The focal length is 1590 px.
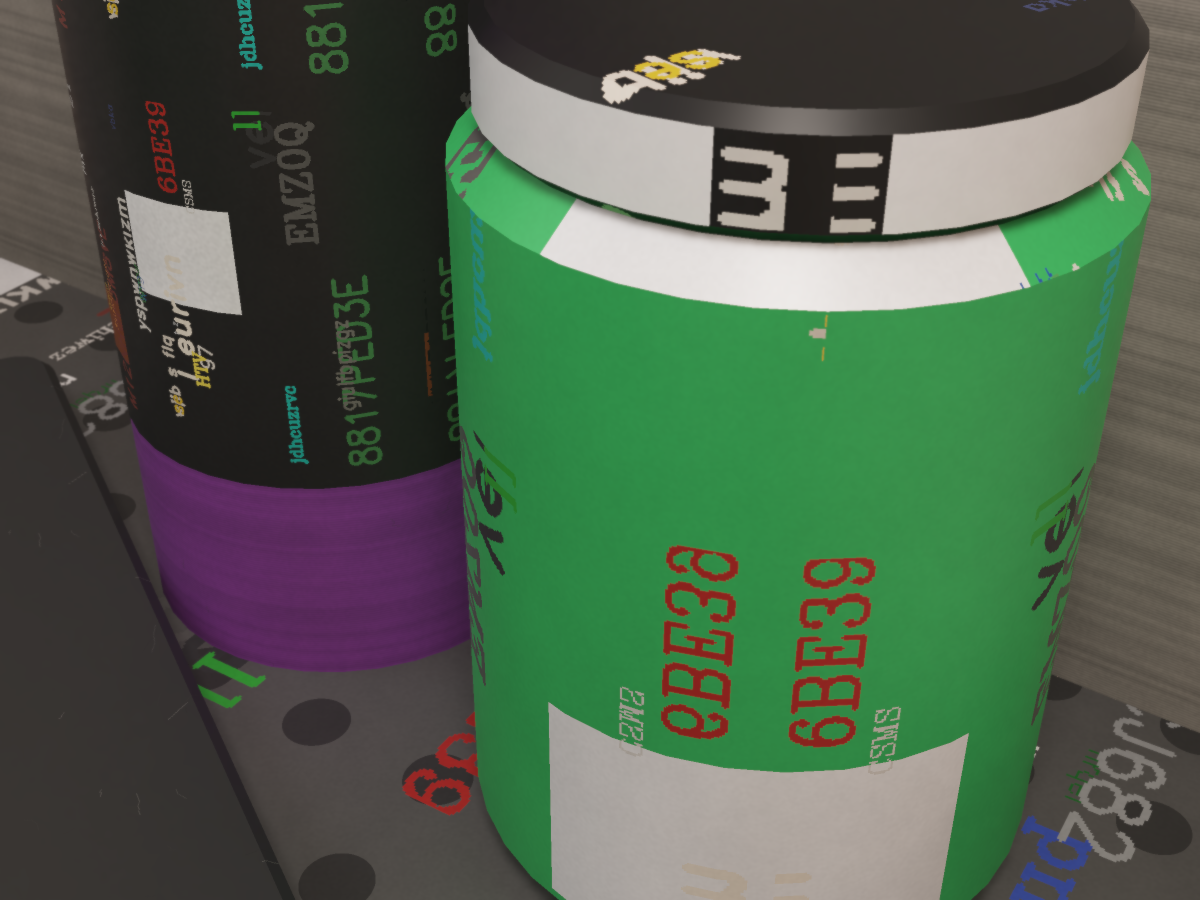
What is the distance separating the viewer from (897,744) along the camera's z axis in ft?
0.667

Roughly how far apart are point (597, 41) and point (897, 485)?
0.060 metres

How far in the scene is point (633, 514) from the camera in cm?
18.7

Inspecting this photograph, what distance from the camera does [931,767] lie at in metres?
0.209

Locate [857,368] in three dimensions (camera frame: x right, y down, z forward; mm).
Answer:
(28, -9, 170)

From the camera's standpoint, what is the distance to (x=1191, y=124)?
22.6 centimetres

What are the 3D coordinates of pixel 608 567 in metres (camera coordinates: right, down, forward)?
(0.001, 0.014, 0.193)

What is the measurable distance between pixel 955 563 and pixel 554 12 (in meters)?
0.080

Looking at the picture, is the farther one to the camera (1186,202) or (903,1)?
(1186,202)

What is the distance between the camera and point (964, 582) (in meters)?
0.192

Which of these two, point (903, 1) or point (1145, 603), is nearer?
point (903, 1)

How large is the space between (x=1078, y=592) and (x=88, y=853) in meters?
0.166

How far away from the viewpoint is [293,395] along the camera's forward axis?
0.253 metres

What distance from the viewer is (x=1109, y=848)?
251 millimetres

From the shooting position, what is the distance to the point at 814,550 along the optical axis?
18.4 cm

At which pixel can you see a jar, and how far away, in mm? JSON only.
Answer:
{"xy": [781, 424], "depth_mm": 175}

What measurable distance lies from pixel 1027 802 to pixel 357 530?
0.392ft

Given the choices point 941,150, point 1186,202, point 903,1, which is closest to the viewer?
point 941,150
